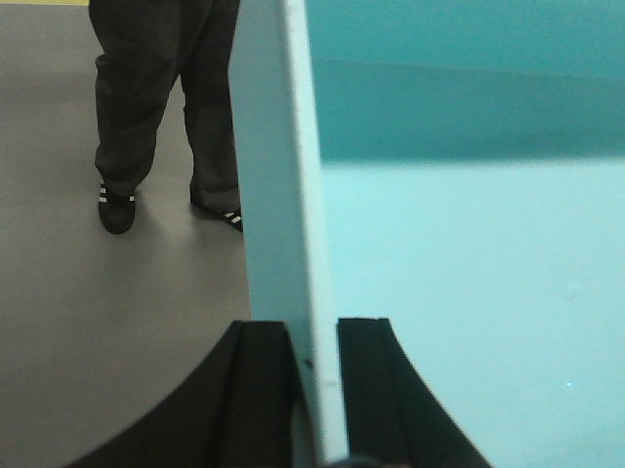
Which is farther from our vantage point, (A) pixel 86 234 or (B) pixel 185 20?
(A) pixel 86 234

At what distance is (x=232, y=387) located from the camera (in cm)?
8.8

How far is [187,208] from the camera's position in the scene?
1519 millimetres

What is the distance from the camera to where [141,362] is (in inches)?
47.38

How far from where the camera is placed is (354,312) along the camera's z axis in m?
0.19

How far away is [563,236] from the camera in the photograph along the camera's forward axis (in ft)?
0.75

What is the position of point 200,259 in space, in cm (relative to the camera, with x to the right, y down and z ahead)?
(-29.3, 13.8, 140.7)

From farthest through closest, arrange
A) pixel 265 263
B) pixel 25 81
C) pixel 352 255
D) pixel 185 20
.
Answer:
pixel 25 81 > pixel 185 20 > pixel 352 255 > pixel 265 263

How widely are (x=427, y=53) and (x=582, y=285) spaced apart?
13.5 cm

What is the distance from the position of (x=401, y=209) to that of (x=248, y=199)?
64 millimetres

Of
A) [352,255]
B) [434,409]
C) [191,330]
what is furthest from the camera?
[191,330]

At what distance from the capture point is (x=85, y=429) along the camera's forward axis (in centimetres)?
110.8

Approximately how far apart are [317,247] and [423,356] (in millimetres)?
100

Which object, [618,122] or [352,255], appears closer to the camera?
[352,255]

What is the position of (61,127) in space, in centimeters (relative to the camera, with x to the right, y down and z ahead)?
(-80.0, -28.5, 161.8)

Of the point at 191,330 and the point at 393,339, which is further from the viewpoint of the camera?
the point at 191,330

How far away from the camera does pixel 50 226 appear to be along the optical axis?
138.5 cm

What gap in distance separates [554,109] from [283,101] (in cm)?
19.3

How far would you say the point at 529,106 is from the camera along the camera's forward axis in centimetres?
24.1

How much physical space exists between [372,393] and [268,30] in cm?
9.6

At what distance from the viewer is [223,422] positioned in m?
0.08

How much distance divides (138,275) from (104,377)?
0.927ft

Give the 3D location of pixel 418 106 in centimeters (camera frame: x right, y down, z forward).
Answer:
(5.2, -4.7, 21.5)
